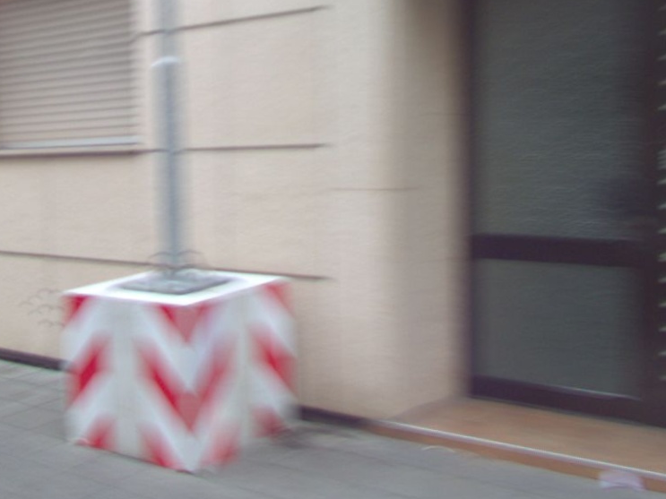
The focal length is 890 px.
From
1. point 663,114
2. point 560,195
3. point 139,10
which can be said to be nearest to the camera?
point 663,114

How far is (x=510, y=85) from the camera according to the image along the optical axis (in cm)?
475

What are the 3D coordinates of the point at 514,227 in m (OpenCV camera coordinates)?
(0.88, -0.12, 4.75)

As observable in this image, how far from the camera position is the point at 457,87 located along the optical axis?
4772 millimetres

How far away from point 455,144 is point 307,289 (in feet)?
3.43

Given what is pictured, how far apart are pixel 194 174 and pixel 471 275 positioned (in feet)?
5.11

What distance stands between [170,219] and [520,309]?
1839 millimetres

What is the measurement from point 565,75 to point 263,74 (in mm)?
1469

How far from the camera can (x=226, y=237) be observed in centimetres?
492

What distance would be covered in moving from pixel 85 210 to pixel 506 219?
8.12ft

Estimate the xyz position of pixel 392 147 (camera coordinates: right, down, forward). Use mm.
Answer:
(269, -476, 4377)

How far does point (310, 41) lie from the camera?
453 cm

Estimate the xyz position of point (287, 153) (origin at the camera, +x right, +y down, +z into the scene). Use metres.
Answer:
(-0.24, -0.48, 4.64)

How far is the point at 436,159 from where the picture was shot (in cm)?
469

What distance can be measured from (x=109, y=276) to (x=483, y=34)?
2521 mm

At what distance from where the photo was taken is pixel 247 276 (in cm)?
474

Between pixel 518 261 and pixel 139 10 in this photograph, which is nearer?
pixel 518 261

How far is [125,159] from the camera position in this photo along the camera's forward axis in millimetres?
5225

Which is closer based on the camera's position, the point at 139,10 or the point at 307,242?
the point at 307,242

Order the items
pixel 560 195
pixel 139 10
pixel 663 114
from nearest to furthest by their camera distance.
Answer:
pixel 663 114
pixel 560 195
pixel 139 10

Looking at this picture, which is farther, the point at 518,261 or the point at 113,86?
the point at 113,86

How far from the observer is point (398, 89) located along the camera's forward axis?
172 inches

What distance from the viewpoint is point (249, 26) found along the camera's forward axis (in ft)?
15.4
